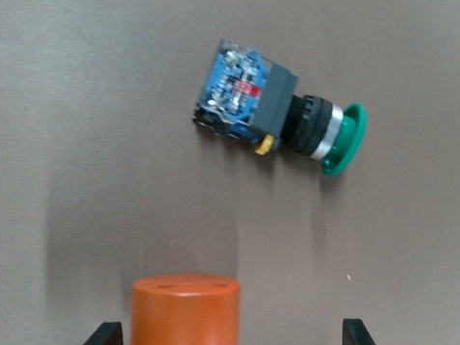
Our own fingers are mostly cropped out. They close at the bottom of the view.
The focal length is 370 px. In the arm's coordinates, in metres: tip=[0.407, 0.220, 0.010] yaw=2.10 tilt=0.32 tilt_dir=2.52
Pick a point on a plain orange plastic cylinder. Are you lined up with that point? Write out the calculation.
Plain orange plastic cylinder: pixel (185, 313)
Going straight down, the gripper lands at: (225, 317)
Error right in the image ≈ -0.024 m
Error up in the image ≈ 0.018 m
Image right, in the arm's axes = (cos(yaw), sin(yaw)) = (cos(2.10), sin(2.10)) = (-0.505, 0.863)
Image up, in the arm's axes = (-sin(yaw), cos(yaw)) = (-0.863, -0.505)
Move = error right * image right + error up * image up = -0.024 * (-0.505, 0.863) + 0.018 * (-0.863, -0.505) = (-0.003, -0.030) m
New position = tip + move = (0.407, 0.220) + (-0.003, -0.030) = (0.404, 0.190) m
Distance to move = sqrt((-0.003)^2 + (-0.030)^2) = 0.030 m
Lined up (within 0.02 m)? 0.030 >= 0.02, so no
